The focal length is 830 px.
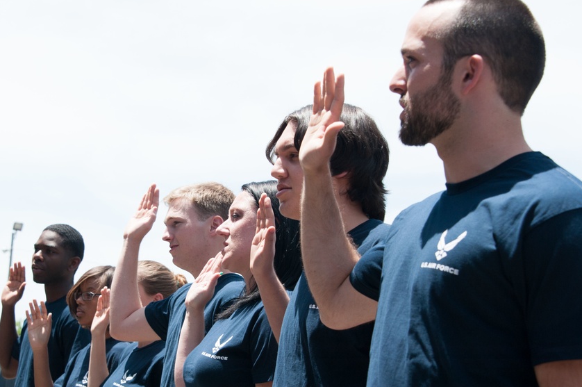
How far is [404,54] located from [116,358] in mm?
3941

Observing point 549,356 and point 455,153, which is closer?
point 549,356

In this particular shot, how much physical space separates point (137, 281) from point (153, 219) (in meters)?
0.39

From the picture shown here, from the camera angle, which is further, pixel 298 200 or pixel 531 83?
pixel 298 200

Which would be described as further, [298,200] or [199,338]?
[199,338]

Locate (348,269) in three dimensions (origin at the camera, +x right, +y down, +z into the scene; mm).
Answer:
(181, 242, 2618)

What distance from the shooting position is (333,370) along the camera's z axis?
274 centimetres

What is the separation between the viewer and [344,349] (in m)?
2.76

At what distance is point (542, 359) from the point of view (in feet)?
6.12

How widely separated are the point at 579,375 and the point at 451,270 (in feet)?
1.22

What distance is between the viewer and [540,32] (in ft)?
7.29

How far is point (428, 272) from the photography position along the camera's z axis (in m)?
2.05

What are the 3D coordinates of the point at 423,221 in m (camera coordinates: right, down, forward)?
(0.36, 0.08, 2.24)

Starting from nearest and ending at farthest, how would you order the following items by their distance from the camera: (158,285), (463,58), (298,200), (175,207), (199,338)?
(463,58) → (298,200) → (199,338) → (175,207) → (158,285)

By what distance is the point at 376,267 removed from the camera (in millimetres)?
2481

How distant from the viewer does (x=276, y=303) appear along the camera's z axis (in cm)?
334

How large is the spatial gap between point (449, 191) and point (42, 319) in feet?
16.7

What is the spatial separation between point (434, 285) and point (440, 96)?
1.73ft

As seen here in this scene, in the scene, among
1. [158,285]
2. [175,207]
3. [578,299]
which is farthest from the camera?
[158,285]

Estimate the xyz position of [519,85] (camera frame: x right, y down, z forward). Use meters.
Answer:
(0.60, -0.29, 2.20)

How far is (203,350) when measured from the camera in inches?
145

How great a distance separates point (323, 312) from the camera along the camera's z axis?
8.54ft

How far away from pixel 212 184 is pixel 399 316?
3094 millimetres
